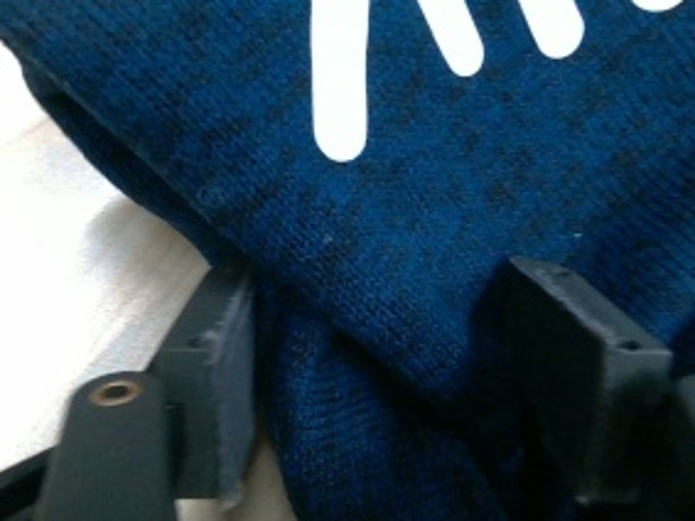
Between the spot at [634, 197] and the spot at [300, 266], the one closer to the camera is the spot at [300, 266].
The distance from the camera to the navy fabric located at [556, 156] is 112 mm.
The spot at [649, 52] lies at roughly 120 mm from the camera.
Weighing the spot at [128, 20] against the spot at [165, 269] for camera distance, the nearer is the spot at [128, 20].
